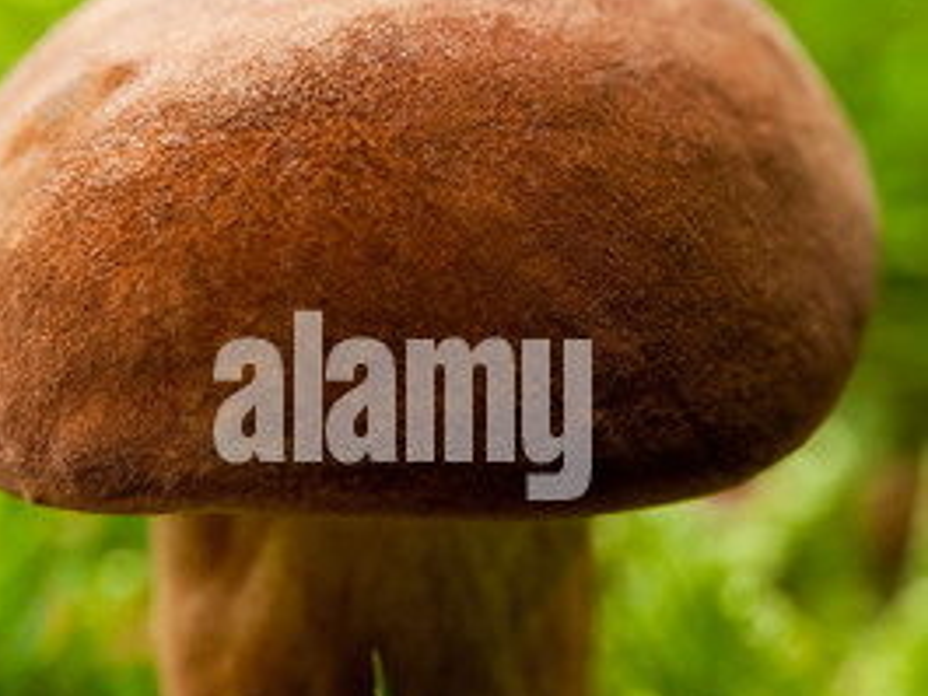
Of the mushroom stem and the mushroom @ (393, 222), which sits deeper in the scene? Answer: the mushroom stem
